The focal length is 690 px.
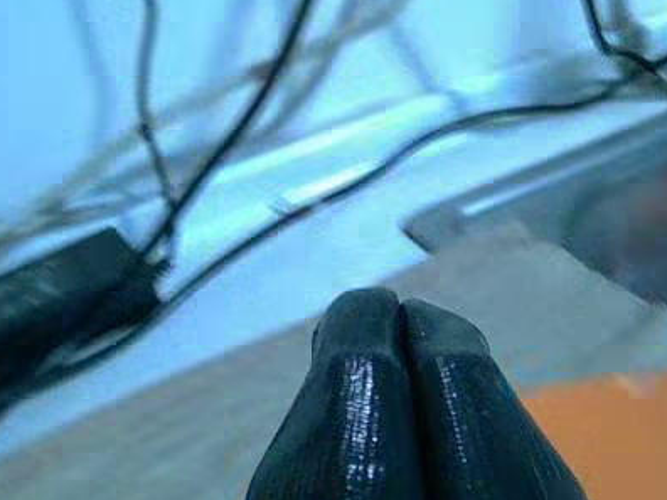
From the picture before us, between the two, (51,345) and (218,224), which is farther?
(218,224)

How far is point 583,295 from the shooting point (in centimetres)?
29.6

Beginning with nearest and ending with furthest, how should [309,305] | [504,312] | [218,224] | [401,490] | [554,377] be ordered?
1. [401,490]
2. [554,377]
3. [504,312]
4. [309,305]
5. [218,224]

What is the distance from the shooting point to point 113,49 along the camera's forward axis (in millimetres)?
346

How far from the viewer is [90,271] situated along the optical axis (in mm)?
344

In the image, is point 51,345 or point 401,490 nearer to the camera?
point 401,490

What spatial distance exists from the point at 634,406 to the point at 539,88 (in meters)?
0.30

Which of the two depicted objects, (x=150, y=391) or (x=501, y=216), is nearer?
(x=150, y=391)

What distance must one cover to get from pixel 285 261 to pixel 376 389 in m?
0.31

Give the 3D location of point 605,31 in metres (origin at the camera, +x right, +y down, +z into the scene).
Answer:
(0.201, -0.161, 0.504)

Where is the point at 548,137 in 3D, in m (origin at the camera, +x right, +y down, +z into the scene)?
(0.144, -0.075, 0.455)

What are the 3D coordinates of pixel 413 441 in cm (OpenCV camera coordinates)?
(0.8, 1.9, 6.8)

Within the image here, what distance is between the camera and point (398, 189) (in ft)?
1.40

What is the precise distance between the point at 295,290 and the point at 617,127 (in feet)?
0.83

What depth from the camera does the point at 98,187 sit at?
358mm

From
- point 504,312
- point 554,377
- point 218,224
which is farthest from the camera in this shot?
point 218,224

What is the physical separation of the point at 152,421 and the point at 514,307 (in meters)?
0.16

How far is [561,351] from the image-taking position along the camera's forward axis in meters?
0.27

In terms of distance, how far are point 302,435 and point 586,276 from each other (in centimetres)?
26.6

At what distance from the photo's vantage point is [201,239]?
1.290 ft

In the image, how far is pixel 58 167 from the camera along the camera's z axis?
361 mm

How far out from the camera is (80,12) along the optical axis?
33.2cm

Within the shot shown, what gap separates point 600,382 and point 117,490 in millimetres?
184
